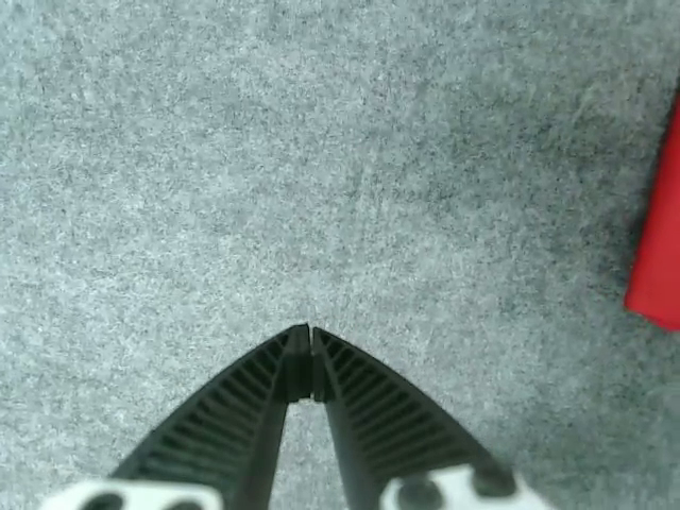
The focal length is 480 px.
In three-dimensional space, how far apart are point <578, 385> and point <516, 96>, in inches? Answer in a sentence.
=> Measured point to point, point <578, 385> and point <516, 96> are 5.8 in apart.
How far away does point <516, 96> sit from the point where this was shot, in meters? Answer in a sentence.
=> Point <516, 96> is at a depth of 0.222 m.
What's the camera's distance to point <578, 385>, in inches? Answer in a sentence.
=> Along the camera's viewing axis, point <578, 385> is 9.6 in out.
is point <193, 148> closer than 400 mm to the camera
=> Yes.
